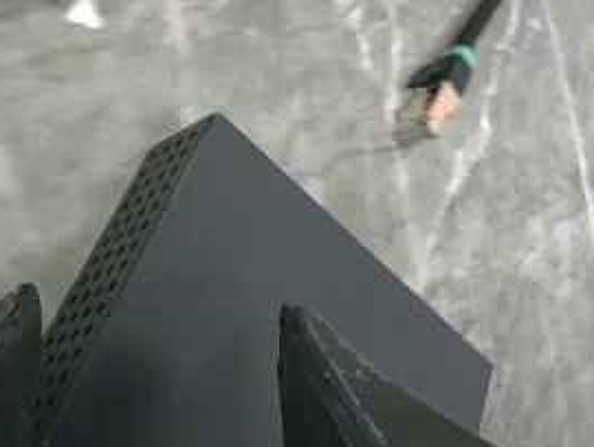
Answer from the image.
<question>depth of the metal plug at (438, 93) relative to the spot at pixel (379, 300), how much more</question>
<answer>Around 6.1 cm</answer>
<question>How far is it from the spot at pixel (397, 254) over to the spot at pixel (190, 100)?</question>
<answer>Around 7.7 cm</answer>
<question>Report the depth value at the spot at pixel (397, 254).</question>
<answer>Around 24.9 cm</answer>
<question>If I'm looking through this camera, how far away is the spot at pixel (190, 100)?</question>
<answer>Around 21.1 cm</answer>
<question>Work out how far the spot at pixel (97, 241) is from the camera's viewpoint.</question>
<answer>Around 17.9 cm</answer>
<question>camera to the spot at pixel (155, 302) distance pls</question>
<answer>Around 16.0 cm</answer>
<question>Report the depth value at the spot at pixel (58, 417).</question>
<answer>Around 14.1 cm</answer>
